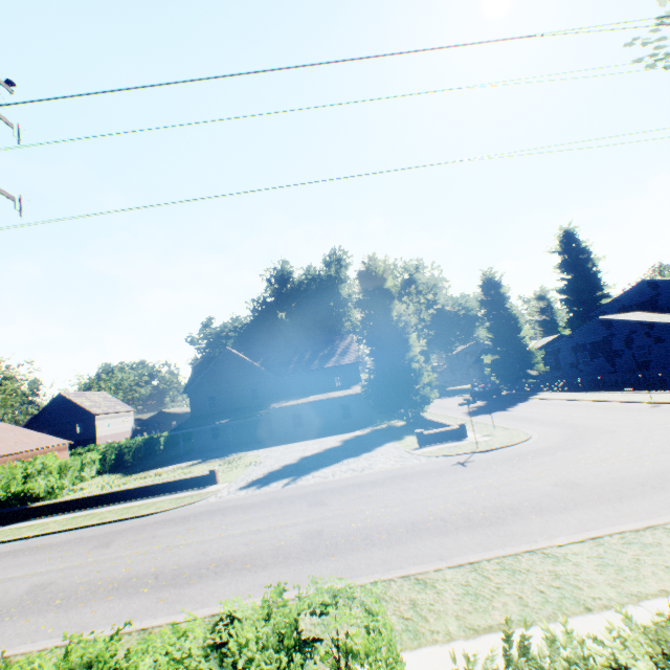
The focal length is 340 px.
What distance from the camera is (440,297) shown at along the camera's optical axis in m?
73.4

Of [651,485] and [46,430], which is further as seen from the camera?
[46,430]

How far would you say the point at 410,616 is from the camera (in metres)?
5.74

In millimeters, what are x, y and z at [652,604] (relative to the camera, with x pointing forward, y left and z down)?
(5082, -4820, 4089)

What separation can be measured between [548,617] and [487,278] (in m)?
42.9

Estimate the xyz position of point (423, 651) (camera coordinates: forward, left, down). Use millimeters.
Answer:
(4965, -1311, 4693)

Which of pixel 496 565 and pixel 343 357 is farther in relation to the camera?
pixel 343 357

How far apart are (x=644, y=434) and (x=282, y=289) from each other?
51.6 metres

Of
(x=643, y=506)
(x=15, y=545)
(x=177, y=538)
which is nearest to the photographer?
(x=643, y=506)

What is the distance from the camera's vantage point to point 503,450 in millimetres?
15641

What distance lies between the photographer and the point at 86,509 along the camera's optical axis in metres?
18.4

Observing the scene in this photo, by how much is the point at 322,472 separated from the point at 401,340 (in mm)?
15258

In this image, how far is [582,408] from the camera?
74.2 ft

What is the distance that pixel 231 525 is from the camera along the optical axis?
12047mm

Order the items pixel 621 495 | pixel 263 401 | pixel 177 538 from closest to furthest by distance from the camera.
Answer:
1. pixel 621 495
2. pixel 177 538
3. pixel 263 401

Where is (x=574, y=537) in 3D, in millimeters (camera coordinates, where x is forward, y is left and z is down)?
(7242, -5171, 4379)

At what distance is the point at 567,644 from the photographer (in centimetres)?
354

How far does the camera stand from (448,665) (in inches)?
183

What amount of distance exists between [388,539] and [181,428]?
99.6ft

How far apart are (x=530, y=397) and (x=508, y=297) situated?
13.5 meters

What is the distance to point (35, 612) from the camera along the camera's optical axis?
8.32 meters

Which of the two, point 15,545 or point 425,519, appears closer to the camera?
point 425,519

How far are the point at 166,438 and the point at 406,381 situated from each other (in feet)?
122
